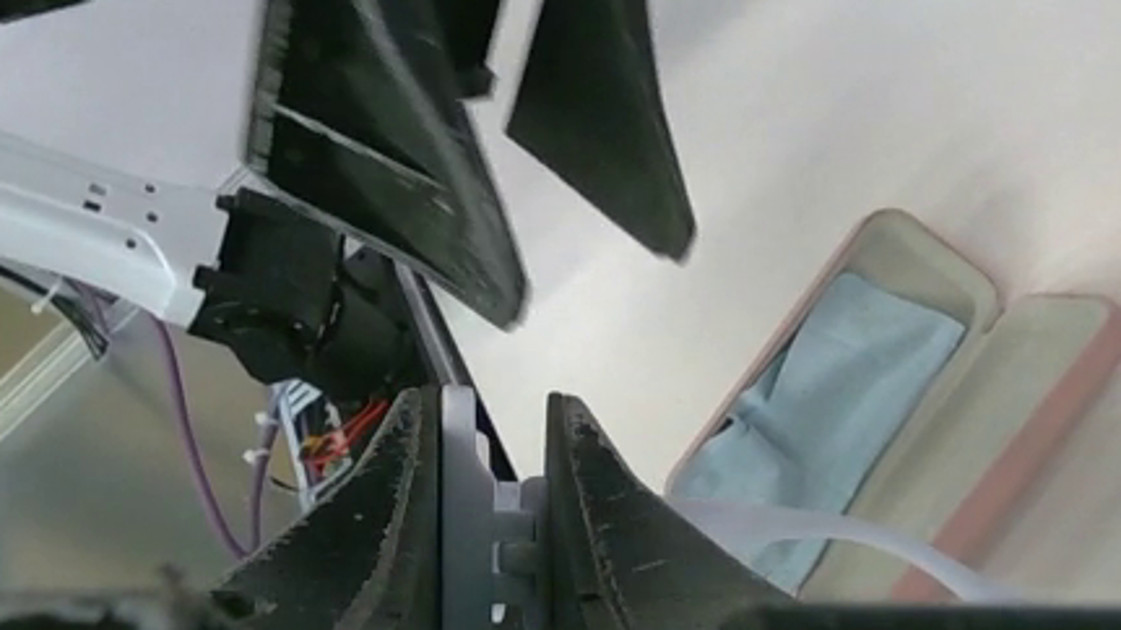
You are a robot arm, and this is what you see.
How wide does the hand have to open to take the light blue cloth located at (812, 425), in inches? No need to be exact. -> Somewhere near 2 inches.
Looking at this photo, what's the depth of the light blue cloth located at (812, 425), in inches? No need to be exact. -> It's roughly 17 inches from the lens.
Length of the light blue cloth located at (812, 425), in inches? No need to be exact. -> Somewhere around 4 inches.
